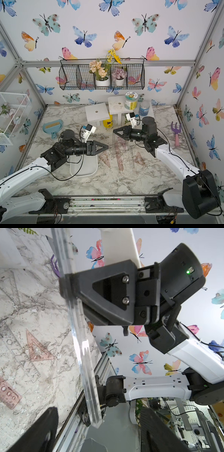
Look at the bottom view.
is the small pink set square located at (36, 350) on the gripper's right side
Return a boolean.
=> false
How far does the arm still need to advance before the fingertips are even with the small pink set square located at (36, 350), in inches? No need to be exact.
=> Something like 10 in.
